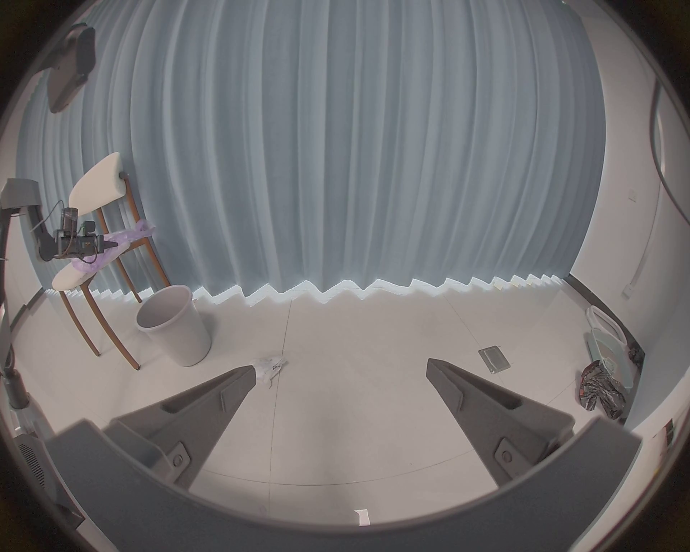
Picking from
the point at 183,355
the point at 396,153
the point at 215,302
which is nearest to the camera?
the point at 183,355

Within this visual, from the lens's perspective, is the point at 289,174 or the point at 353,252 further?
the point at 353,252

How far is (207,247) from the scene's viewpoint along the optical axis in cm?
73.8

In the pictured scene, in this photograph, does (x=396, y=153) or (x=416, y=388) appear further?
(x=396, y=153)

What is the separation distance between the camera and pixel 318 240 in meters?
0.756

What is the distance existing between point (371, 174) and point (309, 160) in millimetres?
236

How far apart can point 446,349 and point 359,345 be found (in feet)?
1.148

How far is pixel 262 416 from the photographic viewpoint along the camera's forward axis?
44.5 cm

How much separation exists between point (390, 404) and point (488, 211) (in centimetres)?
94.5

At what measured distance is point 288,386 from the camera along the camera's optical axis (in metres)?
0.537

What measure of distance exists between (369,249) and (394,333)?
367mm

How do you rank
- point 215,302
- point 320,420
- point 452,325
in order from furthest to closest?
point 215,302 → point 452,325 → point 320,420

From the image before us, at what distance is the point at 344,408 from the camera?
1.600ft

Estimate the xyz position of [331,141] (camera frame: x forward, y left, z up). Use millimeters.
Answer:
(571, 45, 480)

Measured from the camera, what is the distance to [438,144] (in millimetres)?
578

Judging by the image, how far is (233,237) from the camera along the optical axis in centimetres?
69.2

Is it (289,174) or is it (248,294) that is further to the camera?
(248,294)

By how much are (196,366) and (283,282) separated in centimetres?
50.9

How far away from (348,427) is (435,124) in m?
1.045

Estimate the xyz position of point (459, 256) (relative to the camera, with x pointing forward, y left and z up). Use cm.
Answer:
(89.7, -61.3, 10.9)

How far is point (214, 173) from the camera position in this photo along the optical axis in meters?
0.547

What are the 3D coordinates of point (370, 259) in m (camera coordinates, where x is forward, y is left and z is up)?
(0.843, -0.119, 0.081)

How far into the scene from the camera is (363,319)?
0.799 m
